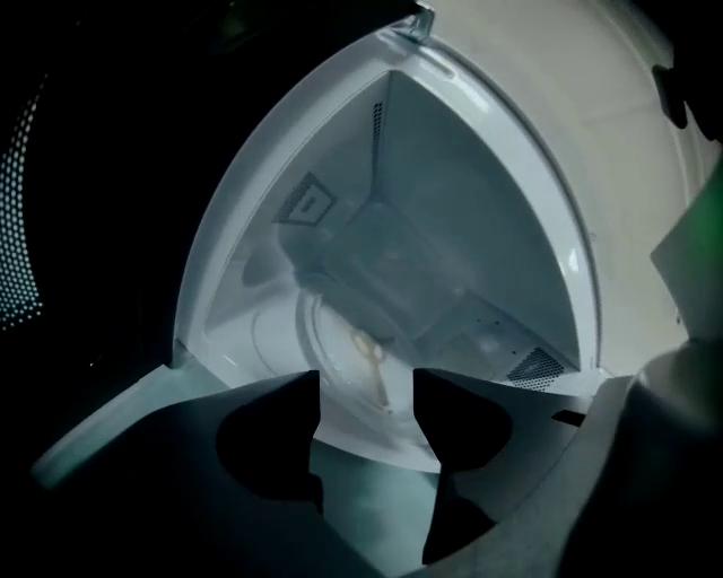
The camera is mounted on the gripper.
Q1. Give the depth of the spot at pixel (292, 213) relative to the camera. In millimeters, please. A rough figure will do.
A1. about 155 mm

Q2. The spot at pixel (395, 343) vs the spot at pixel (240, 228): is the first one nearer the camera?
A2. no

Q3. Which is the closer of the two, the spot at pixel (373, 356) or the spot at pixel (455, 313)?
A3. the spot at pixel (373, 356)

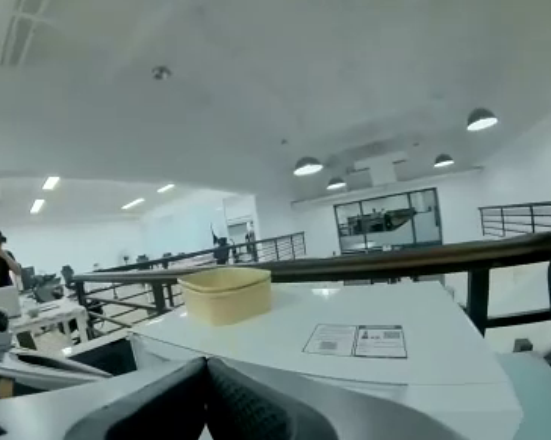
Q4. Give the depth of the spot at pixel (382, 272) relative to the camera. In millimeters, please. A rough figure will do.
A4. about 572 mm

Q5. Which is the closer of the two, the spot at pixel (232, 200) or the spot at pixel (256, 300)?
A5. the spot at pixel (256, 300)

